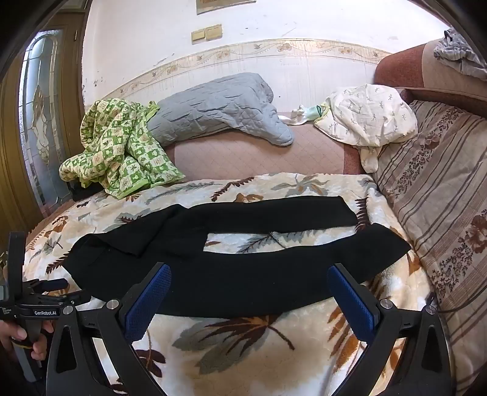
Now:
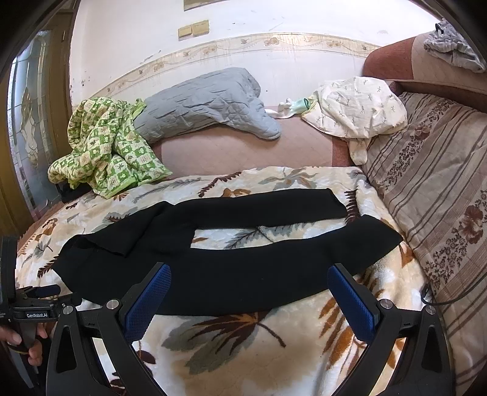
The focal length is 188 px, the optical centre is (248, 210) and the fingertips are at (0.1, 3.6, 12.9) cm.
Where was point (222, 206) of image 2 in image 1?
[235, 211]
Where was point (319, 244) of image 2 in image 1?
[329, 251]
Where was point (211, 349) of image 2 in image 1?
[222, 350]
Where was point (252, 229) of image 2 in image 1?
[264, 234]
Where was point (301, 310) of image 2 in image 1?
[311, 314]
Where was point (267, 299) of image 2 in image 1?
[276, 303]
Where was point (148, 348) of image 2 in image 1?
[159, 348]
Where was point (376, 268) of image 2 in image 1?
[385, 275]
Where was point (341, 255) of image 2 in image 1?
[350, 262]
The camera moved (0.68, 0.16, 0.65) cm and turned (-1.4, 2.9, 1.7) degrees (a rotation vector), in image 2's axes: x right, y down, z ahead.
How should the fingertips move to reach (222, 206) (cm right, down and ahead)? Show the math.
Match in image 1: (235, 211)
Lens distortion: small
Corrected for the turn = (235, 211) rotated by (1.4, -2.9, -1.7) degrees = (225, 207)
Parallax in x = 225 − 222 = 3 px, too small to triangulate
Estimated depth ≈ 35.5 cm
Right of the camera = (x − centre x) × depth ÷ focal length = (222 − 248) × 35.5 ÷ 188 = -4.9 cm
Down from the camera = (y − centre y) × depth ÷ focal length = (206 − 210) × 35.5 ÷ 188 = -0.8 cm
From the fingertips = (right, down, depth) − fingertips = (-4.9, -0.8, 35.5) − (0.1, 3.6, 12.9) = (-5.0, -4.4, 22.6) cm
Is that point where the fingertips would close? no
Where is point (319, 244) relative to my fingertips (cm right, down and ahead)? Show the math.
Match in image 1: (329, 251)
Lens distortion: small
Corrected for the turn = (329, 251) rotated by (1.4, -2.9, -1.7) degrees = (319, 243)
Parallax in y = 243 − 244 = -1 px, too small to triangulate
Estimated depth ≈ 26.2 cm
Right of the camera ≈ 10.5 cm
Down from the camera ≈ 5.1 cm
From the fingertips = (right, down, depth) − fingertips = (10.5, 5.1, 26.2) − (0.1, 3.6, 12.9) = (10.4, 1.5, 13.3) cm
Is that point where the fingertips would close? no
